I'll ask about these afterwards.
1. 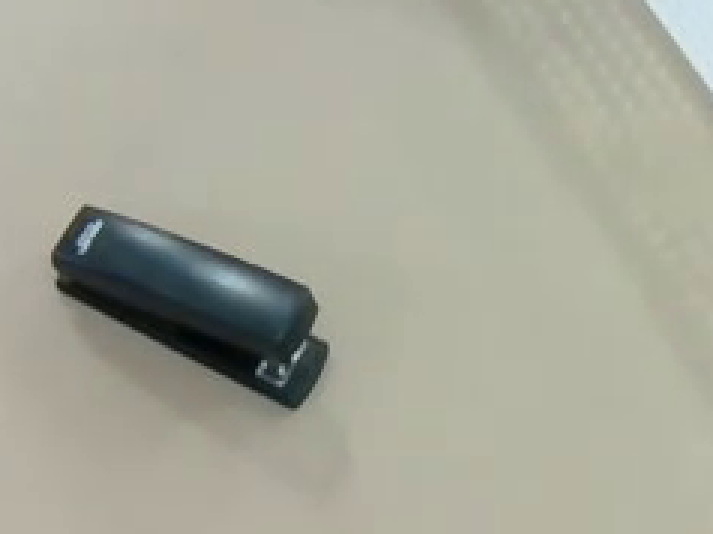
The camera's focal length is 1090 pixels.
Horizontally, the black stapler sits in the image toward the left.
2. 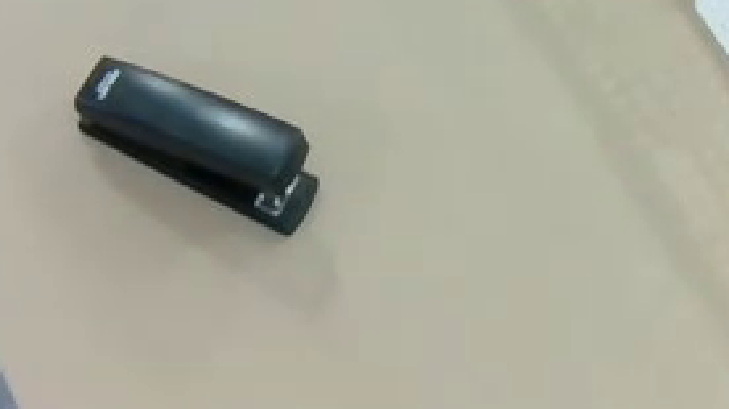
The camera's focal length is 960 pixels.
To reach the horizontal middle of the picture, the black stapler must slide right.
